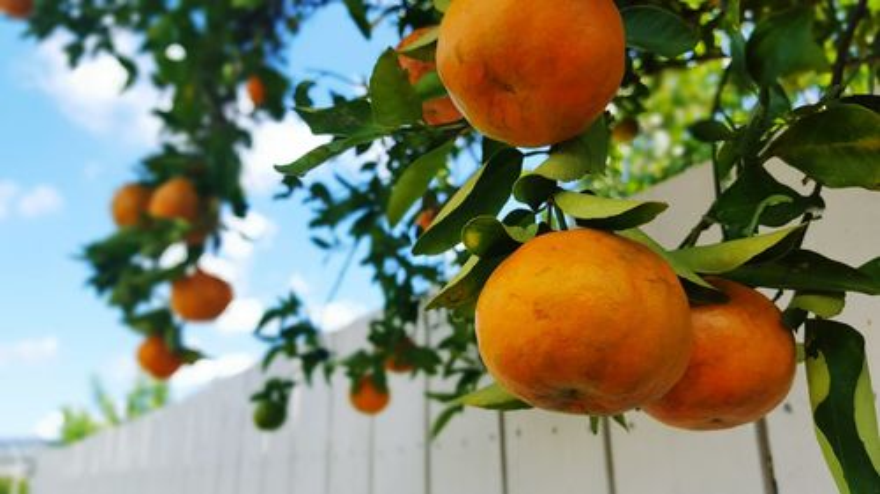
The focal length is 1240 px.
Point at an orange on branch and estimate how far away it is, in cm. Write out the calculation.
Position in the image: (585, 324)
Edges: (477, 313), (690, 334)
Apparent span = sqrt((690 - 477)^2 + (334 - 313)^2) = 214 px
Real span: about 6.9 cm
Depth = focal length * real span / apparent span = 1240 * 6.9 / 214 = 40.0 cm
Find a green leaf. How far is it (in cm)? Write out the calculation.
Position in the image: (729, 252)
Edges: (678, 261), (801, 229)
Apparent span = sqrt((801 - 678)^2 + (261 - 229)^2) = 127 px
Real span: about 4.6 cm
Depth = focal length * real span / apparent span = 1240 * 4.6 / 127 = 44.9 cm
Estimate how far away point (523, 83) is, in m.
0.43
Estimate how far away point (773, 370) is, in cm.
44.5
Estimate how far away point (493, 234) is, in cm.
43.1
